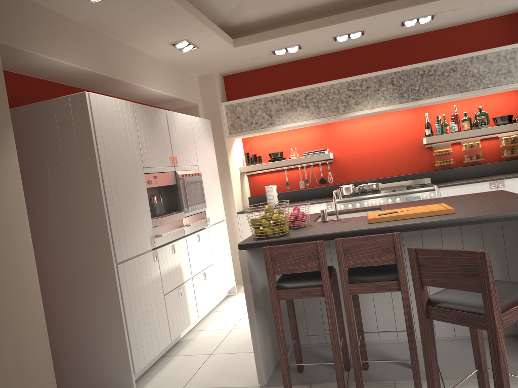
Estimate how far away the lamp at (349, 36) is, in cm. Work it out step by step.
Endpoints: (334, 40), (363, 33)
Real span ≈ 36.4 cm
Span in pixels = √((363 - 334)² + (40 - 33)²) = 30 px
Focal length ≈ 450 px
Depth = focal length × real span / span in pixels = 450 × 36.4 / 30 = 546.0 cm
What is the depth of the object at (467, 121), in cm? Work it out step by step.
Endpoints: (465, 112), (468, 130)
Real span ≈ 25.5 cm
Span in pixels = √((468 - 465)² + (130 - 112)²) = 18 px
Depth = focal length × real span / span in pixels = 450 × 25.5 / 18 = 637.5 cm
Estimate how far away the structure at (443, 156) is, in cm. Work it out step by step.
Endpoints: (441, 143), (445, 167)
Real span ≈ 33.2 cm
Span in pixels = √((445 - 441)² + (167 - 143)²) = 24 px
Depth = focal length × real span / span in pixels = 450 × 33.2 / 24 = 622.5 cm
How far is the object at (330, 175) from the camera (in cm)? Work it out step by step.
Endpoints: (328, 161), (330, 183)
Real span ≈ 33.6 cm
Span in pixels = √((330 - 328)² + (183 - 161)²) = 22 px
Depth = focal length × real span / span in pixels = 450 × 33.6 / 22 = 687.3 cm
